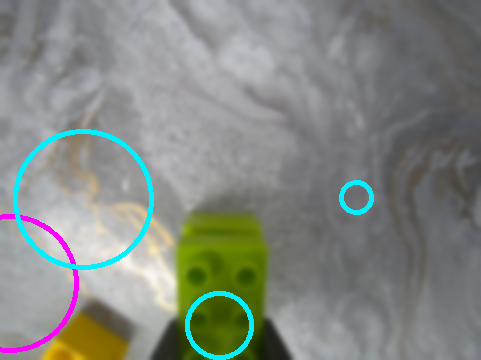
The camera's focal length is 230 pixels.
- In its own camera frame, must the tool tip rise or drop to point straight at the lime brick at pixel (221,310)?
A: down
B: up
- B
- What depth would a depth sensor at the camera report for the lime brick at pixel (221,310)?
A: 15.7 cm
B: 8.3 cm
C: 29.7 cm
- B
